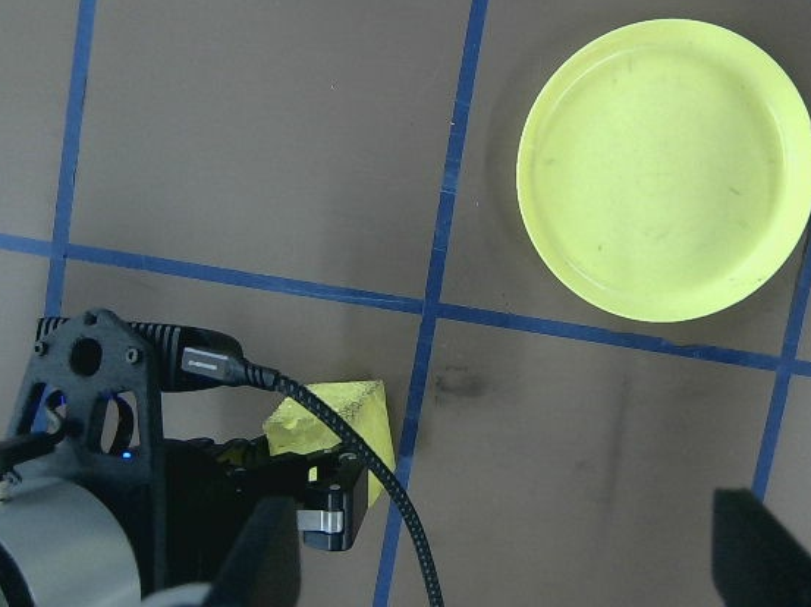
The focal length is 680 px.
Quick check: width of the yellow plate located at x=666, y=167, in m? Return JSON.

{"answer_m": 0.185}

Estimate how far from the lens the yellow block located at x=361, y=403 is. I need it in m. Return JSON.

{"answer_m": 0.400}

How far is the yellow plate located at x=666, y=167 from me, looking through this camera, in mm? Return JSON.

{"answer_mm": 426}

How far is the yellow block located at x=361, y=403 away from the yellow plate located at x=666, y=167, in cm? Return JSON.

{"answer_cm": 23.7}

